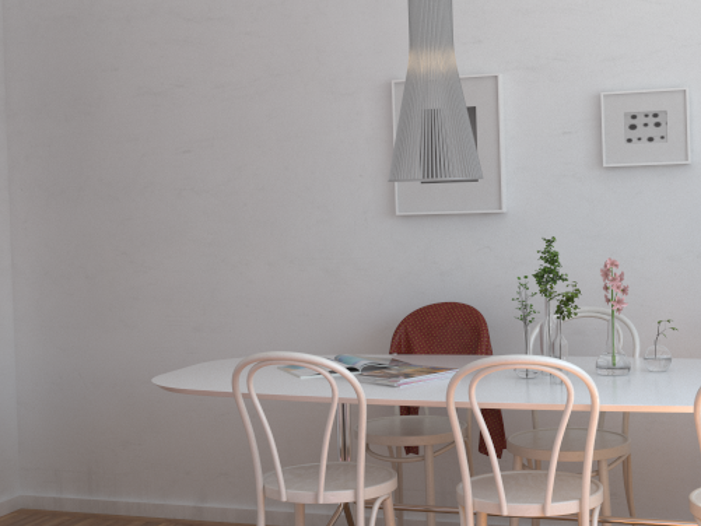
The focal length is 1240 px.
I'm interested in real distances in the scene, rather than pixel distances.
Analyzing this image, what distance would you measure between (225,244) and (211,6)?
985 millimetres

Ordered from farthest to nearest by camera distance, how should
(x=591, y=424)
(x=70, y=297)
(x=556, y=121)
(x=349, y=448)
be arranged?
1. (x=70, y=297)
2. (x=556, y=121)
3. (x=349, y=448)
4. (x=591, y=424)

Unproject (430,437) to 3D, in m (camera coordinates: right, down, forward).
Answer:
(0.27, 0.59, 4.22)

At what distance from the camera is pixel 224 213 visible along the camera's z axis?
202 inches

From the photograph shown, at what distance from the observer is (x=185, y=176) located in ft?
17.0

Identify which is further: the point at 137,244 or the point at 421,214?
the point at 137,244

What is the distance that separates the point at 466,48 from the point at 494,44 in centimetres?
11

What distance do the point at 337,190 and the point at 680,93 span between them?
4.54ft

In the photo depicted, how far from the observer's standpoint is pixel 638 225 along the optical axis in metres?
4.53

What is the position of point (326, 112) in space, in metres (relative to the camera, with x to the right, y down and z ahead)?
(-0.10, -0.60, 4.94)

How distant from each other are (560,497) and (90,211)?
277cm

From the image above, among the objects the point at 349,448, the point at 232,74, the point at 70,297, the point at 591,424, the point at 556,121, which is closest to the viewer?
the point at 591,424

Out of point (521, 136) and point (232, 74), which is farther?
point (232, 74)

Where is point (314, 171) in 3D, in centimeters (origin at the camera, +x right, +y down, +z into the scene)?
(-15, -37, 498)

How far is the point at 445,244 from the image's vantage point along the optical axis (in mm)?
4801

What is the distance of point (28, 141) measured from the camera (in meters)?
5.45

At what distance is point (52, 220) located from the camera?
543 centimetres

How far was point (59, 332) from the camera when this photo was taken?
5.45 m

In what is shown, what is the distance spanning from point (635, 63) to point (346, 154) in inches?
46.5

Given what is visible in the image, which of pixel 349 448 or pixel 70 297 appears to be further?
pixel 70 297

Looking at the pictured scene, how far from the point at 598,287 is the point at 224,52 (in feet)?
5.89

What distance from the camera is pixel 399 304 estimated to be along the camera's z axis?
16.0 ft

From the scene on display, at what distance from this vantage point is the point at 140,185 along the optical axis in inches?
207
